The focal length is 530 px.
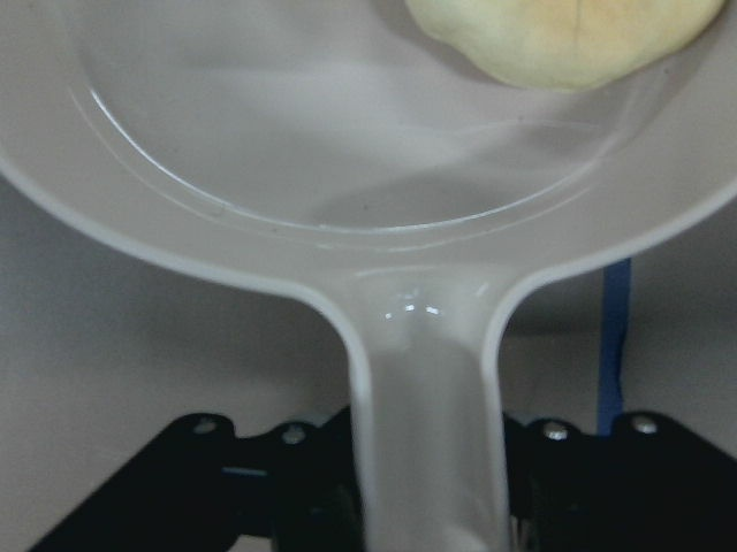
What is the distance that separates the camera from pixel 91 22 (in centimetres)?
16.6

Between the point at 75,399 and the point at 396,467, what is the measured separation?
0.439ft

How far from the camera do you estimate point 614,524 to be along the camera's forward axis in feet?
0.280

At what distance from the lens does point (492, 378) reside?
116 mm

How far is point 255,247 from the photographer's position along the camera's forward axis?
0.148m

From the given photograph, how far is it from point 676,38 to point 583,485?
0.132 metres

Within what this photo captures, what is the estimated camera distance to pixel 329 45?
17.1 centimetres

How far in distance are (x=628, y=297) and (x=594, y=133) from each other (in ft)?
0.210

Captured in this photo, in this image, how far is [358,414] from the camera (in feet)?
0.367

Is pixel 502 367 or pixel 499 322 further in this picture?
pixel 502 367

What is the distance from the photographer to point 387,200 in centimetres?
17.2

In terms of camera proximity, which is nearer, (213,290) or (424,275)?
(424,275)

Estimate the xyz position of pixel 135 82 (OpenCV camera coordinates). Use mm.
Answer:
(-76, -61, 169)

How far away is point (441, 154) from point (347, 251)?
47 mm

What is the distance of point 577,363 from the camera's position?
198mm

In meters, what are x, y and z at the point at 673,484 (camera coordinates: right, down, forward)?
(0.052, 0.036, 0.092)

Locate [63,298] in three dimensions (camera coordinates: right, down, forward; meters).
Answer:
(-0.107, 0.008, 0.184)

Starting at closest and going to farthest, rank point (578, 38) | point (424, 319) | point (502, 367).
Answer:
point (424, 319) → point (578, 38) → point (502, 367)

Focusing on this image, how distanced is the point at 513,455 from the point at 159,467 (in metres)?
0.068

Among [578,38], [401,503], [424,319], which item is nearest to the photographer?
[401,503]

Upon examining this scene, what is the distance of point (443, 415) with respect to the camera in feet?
0.368

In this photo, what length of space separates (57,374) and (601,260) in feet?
0.587
